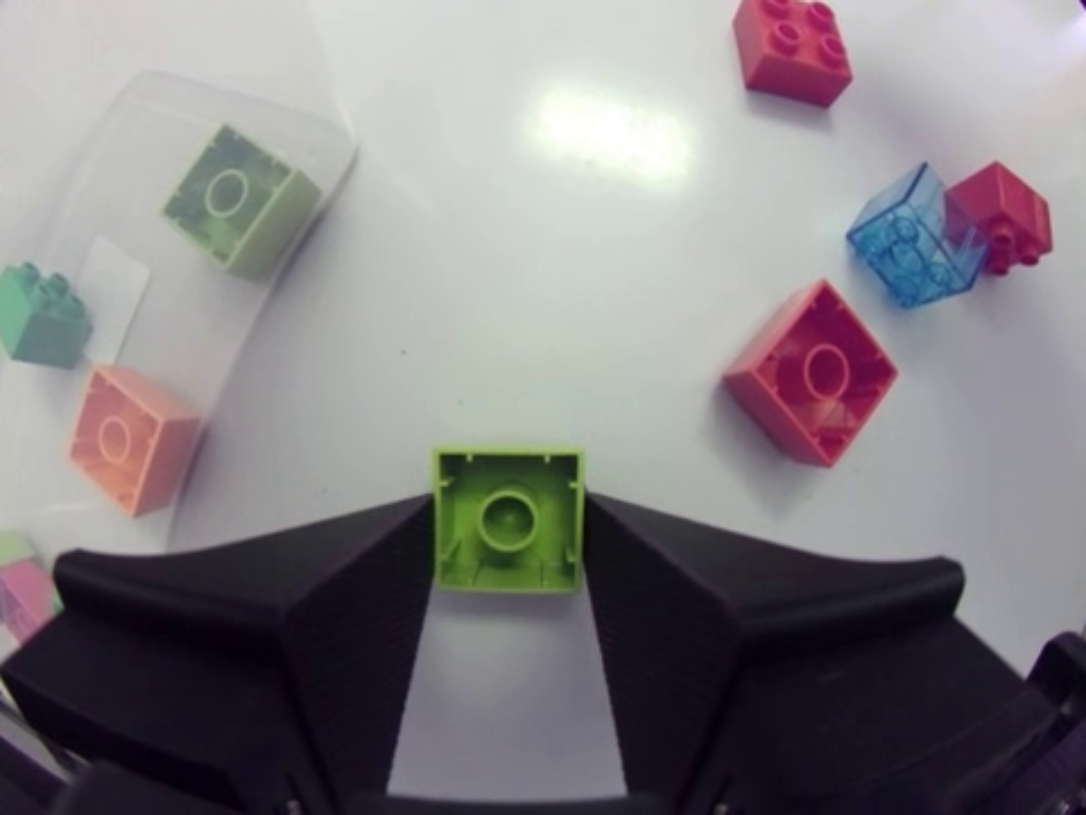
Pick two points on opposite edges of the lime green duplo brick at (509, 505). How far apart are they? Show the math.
Actual size ~ 3.0 cm
Edges: (509, 451), (509, 592)
Apparent size = 592 - 451 = 141 px
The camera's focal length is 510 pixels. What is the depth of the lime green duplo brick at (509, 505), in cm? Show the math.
Depth = focal length * actual size / apparent size = 510 * 3.0 / 141 = 10.9 cm
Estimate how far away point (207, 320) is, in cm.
13.5
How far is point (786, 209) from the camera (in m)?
0.127
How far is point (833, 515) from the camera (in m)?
0.119
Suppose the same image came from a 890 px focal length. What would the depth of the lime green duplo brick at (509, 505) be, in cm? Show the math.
Depth = focal length * actual size / apparent size = 890 * 3.0 / 141 = 18.9 cm
